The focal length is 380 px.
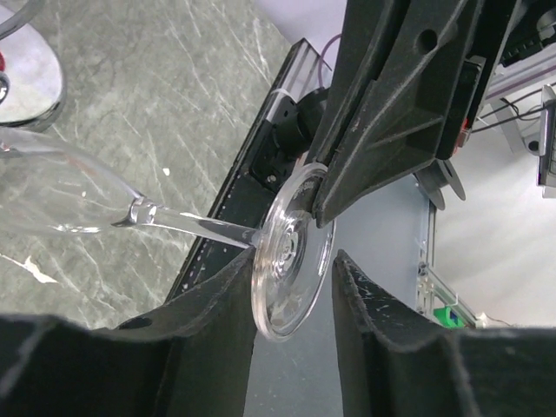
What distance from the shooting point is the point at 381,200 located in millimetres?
828

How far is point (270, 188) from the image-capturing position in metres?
0.588

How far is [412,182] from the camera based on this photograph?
97.0cm

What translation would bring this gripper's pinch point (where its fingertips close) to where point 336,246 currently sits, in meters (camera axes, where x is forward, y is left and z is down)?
(0.515, -0.098, 0.049)

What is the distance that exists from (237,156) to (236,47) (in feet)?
0.679

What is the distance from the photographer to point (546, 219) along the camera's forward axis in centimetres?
122.0

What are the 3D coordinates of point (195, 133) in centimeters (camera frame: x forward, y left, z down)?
(52.7, 11.2, -10.3)

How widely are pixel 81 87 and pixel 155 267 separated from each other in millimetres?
217

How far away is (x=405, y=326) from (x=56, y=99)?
42.7cm

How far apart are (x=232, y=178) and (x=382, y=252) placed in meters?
0.384

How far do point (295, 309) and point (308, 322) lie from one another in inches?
16.88

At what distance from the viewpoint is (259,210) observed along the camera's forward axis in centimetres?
56.1

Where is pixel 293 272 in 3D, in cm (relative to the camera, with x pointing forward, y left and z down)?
(15.3, -0.6, 2.6)

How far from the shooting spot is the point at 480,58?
0.159 m

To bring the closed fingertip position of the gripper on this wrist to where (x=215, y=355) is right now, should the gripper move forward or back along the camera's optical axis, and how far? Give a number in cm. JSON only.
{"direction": "back", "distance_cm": 7.3}

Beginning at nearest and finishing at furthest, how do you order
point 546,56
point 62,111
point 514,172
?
1. point 62,111
2. point 546,56
3. point 514,172

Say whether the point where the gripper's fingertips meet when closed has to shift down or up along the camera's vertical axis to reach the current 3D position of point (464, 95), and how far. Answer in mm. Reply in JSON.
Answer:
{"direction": "up", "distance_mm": 70}

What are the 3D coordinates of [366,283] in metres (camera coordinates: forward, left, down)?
(0.103, -0.025, 0.021)

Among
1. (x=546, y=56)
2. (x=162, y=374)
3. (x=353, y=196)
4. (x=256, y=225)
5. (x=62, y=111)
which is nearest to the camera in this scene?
(x=162, y=374)

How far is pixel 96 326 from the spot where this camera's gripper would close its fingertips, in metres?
0.305

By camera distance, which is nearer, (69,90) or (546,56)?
(69,90)

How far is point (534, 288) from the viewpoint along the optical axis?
1.497 meters

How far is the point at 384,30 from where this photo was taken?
145 mm

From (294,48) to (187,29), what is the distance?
0.275 meters

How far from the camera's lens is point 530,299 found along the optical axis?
5.116ft

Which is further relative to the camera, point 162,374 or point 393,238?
point 393,238

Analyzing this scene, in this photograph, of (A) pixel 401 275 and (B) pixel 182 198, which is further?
(A) pixel 401 275
